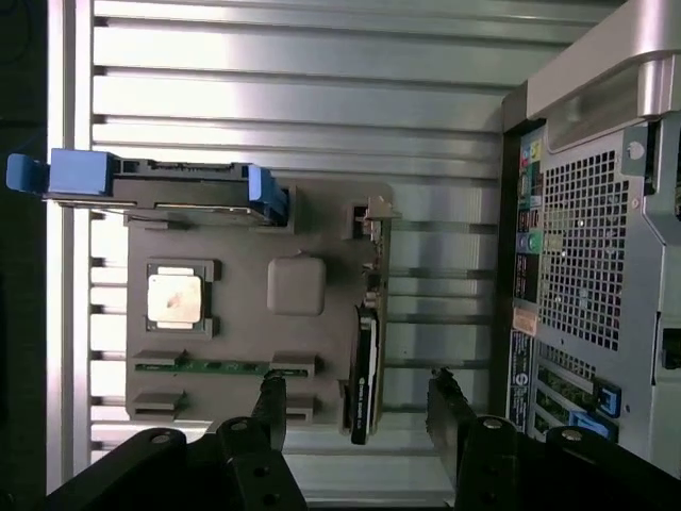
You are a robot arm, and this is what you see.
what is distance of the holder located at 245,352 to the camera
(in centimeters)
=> 35.4 cm
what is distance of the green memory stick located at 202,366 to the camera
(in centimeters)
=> 33.7 cm
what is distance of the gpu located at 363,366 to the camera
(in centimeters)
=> 28.1 cm
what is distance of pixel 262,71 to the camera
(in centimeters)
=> 34.8 cm
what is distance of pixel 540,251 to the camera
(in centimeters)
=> 30.6 cm
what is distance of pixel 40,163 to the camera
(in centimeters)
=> 19.7 cm
